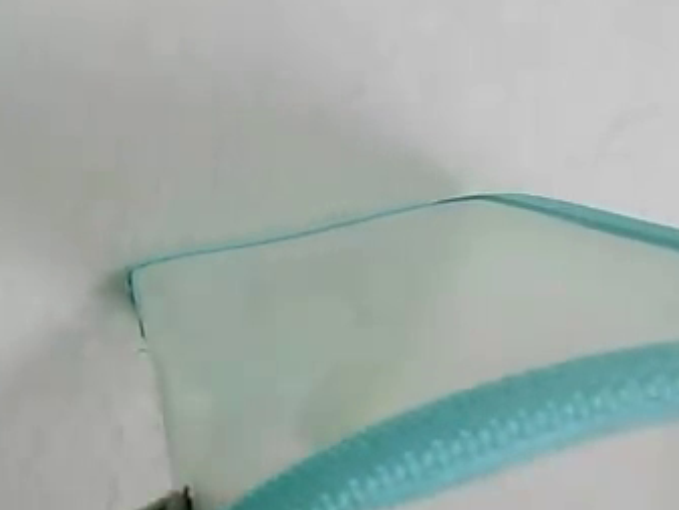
the pouch at x=403, y=331 depth (cm): 26
point x=1, y=19 depth estimate (cm): 29
distance camera to point x=363, y=456 (cm): 11
point x=41, y=361 depth value (cm): 28
depth reading for point x=500, y=21 (cm): 32
measured depth of point x=516, y=265 (cm): 28
